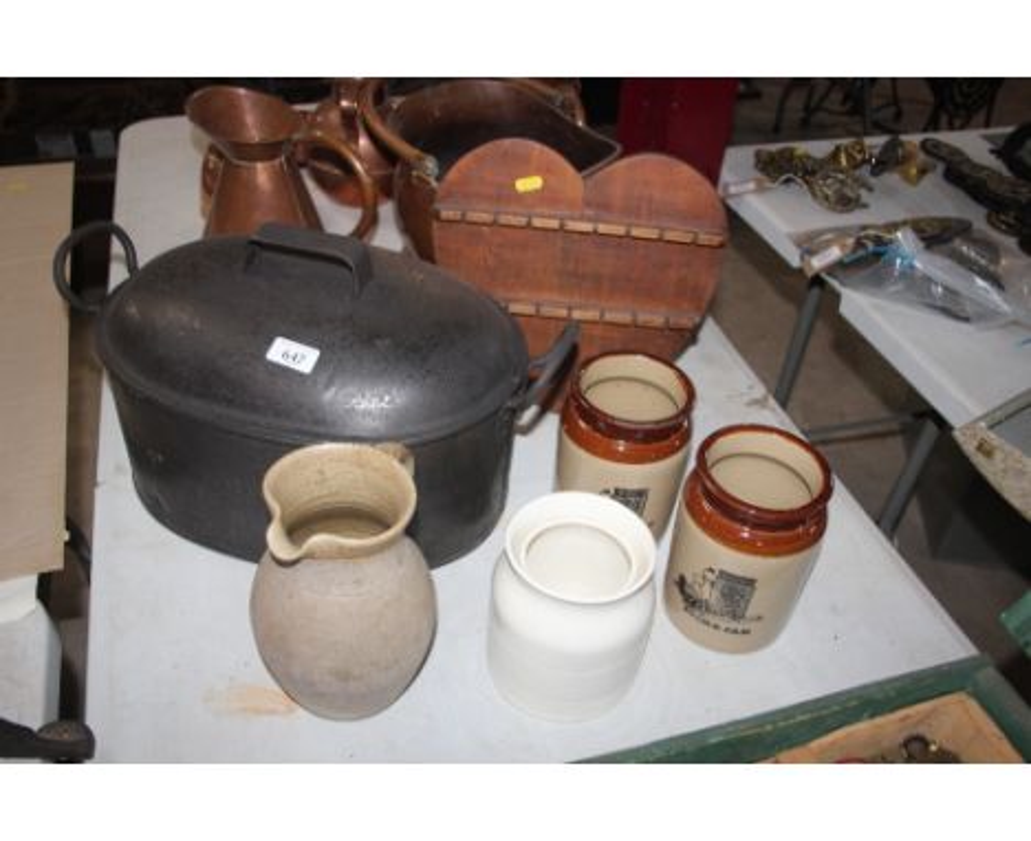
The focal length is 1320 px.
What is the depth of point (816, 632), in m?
1.106
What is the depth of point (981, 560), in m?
1.919
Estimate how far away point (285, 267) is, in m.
1.042
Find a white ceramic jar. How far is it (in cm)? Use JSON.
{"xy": [571, 606], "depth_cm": 93.6}
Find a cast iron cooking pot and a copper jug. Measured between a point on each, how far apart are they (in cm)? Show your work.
Cast iron cooking pot: pixel (309, 377), depth ≈ 98.8 cm
Copper jug: pixel (263, 164), depth ≈ 128.2 cm
Gap across the image ≈ 23.5 cm
Depth gap = 128.2 − 98.8 = 29.4 cm
Distance = √(gap across the image² + depth gap²) = √(23.5² + 29.4²) = 37.6 cm
